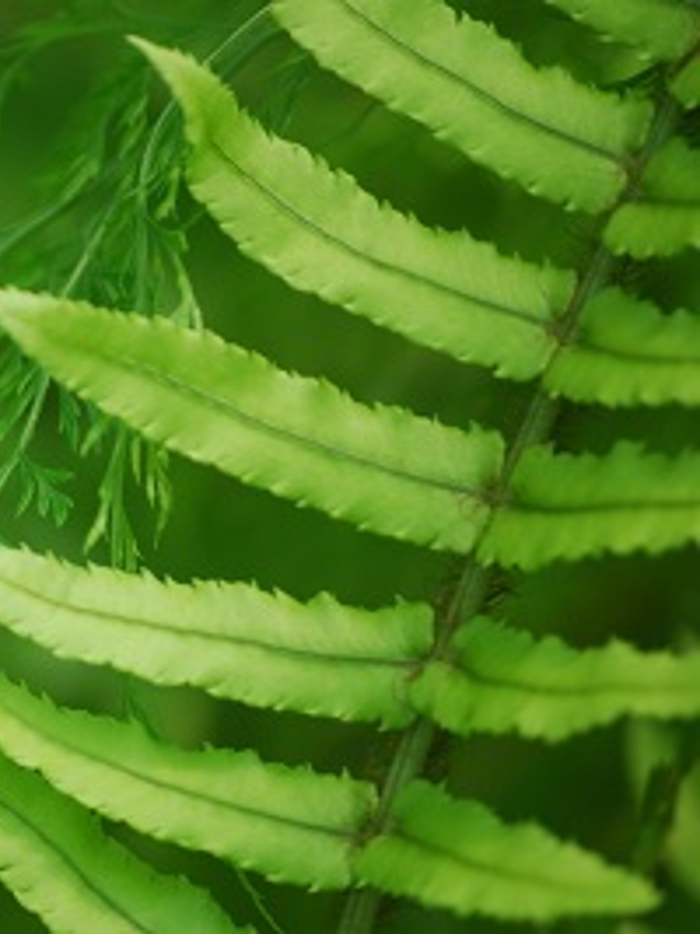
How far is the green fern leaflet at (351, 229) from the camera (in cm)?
135.0
